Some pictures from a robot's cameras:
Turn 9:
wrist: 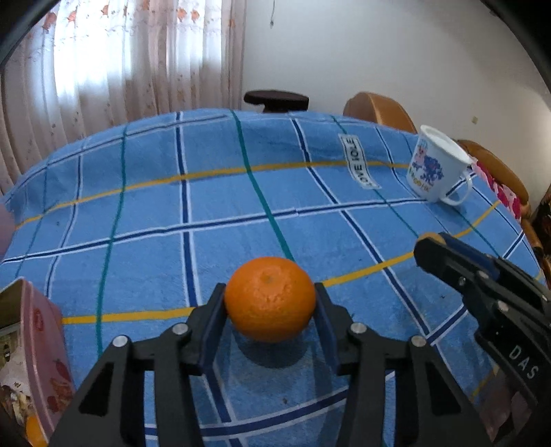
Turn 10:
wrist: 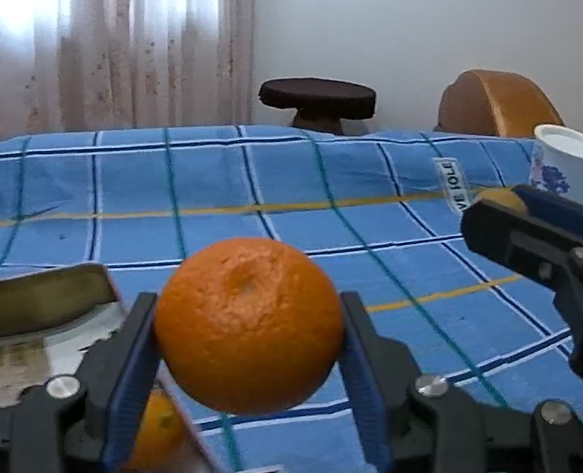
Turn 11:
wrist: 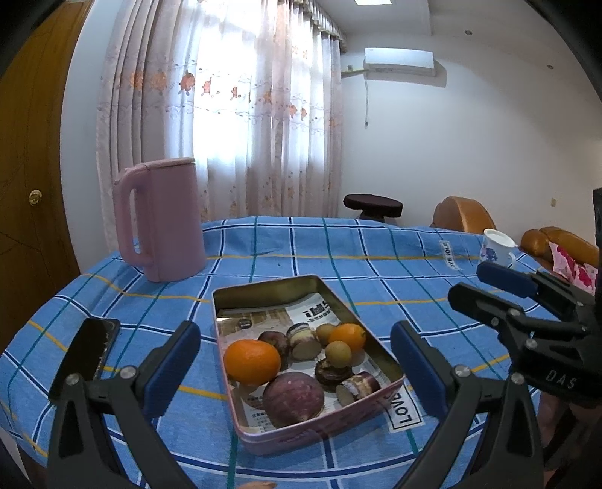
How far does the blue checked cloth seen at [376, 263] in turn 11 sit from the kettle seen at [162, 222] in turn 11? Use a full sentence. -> In the real scene, the kettle seen at [162, 222] in turn 11 and the blue checked cloth seen at [376, 263] in turn 11 are separated by 422 mm, point to point.
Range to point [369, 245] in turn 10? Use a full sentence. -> The camera is separated from point [369, 245] in turn 10 by 382 mm.
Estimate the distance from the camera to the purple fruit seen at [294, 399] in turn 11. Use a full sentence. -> Looking through the camera, the purple fruit seen at [294, 399] in turn 11 is about 151 mm away.
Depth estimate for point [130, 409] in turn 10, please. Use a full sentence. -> The distance between the lens and point [130, 409] in turn 10 is 81 mm.
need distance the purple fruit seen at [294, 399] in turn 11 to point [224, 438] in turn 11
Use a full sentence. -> Point [224, 438] in turn 11 lies at a distance from the purple fruit seen at [294, 399] in turn 11 of about 77 mm.
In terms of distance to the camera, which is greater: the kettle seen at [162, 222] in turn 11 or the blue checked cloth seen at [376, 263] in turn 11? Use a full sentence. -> Between the kettle seen at [162, 222] in turn 11 and the blue checked cloth seen at [376, 263] in turn 11, the one lying at greater depth is the blue checked cloth.
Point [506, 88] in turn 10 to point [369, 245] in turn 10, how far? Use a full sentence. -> The straight-line distance between point [506, 88] in turn 10 and point [369, 245] in turn 10 is 1321 mm.
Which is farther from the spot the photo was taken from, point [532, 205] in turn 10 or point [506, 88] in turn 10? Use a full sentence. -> Ranking point [532, 205] in turn 10 and point [506, 88] in turn 10 by depth, the farther comes out as point [506, 88] in turn 10.
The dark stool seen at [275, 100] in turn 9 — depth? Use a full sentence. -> The depth at the dark stool seen at [275, 100] in turn 9 is 1557 mm.
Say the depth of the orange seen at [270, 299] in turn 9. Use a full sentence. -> The orange seen at [270, 299] in turn 9 appears at a camera distance of 93 mm.
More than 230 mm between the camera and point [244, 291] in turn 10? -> no
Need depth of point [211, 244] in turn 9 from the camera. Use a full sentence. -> Relative to the camera, point [211, 244] in turn 9 sits at a depth of 166 mm.
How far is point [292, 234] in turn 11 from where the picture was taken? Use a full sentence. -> The depth at point [292, 234] in turn 11 is 500 mm.
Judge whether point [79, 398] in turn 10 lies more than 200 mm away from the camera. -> no
